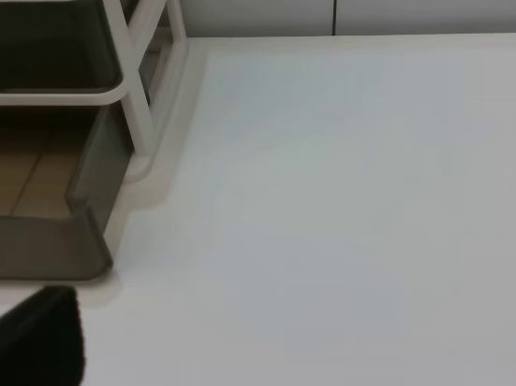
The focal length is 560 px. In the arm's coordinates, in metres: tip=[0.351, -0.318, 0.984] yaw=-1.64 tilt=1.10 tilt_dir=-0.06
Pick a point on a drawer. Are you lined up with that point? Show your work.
Drawer: at (37, 185)
Going straight down, the gripper lands: below the image
Offset right in the image ≈ -0.228 m
Offset up in the image ≈ 0.260 m
Image right, in the arm's axes = (cos(yaw), sin(yaw)) = (cos(-1.64), sin(-1.64)) = (-0.069, -0.998)
Image up, in the arm's axes = (-sin(yaw), cos(yaw)) = (0.998, -0.069)
Move = offset right · image right + offset up · image up = -0.228 · (-0.069, -0.998) + 0.260 · (0.998, -0.069) = (0.275, 0.210) m
Target = tip + move = (0.351, -0.318) + (0.275, 0.210) = (0.626, -0.108) m
Distance to move = √(0.275² + 0.210²) = 0.346 m
Lined up (within 0.02 m)? 0.346 ≥ 0.02, so no
